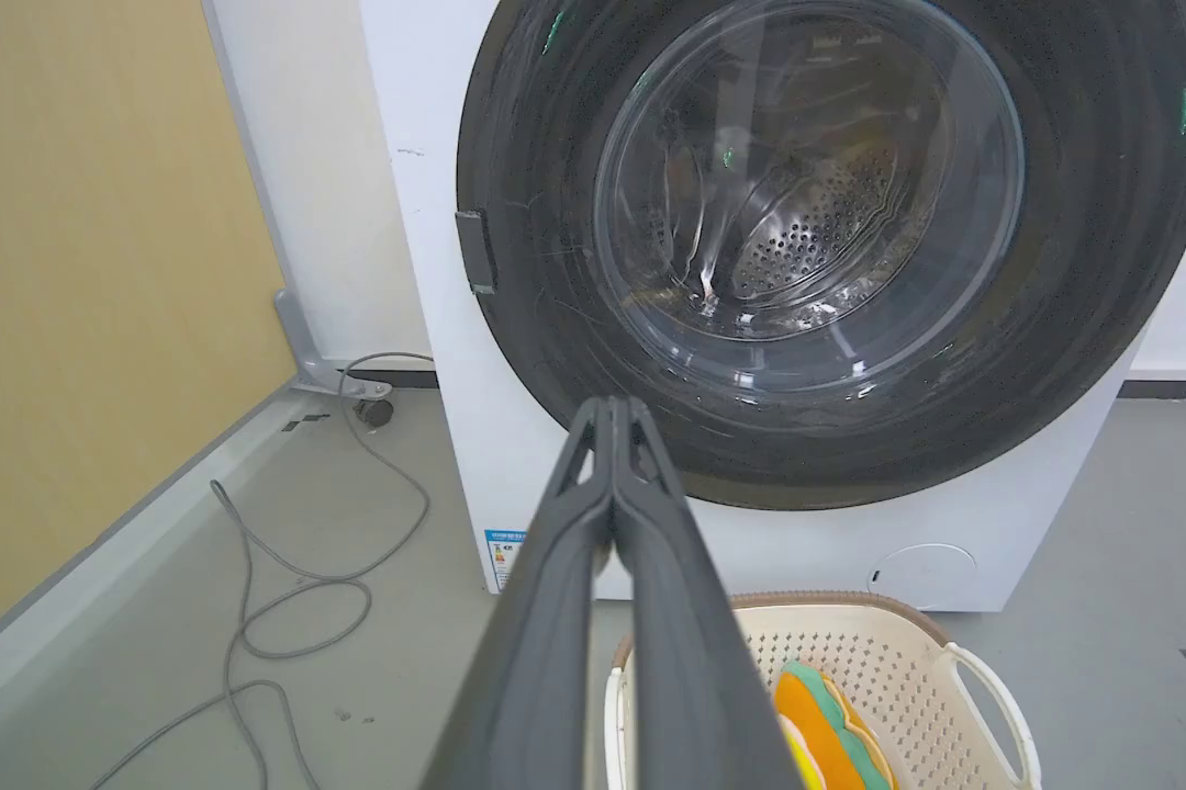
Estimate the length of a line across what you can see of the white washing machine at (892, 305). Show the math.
Real size ~ 55.0 cm
Edges: (423, 305), (1154, 305)
Size in pixels = 1154 - 423 = 731 px
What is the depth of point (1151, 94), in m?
0.303
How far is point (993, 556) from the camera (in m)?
0.565
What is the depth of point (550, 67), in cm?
34.3
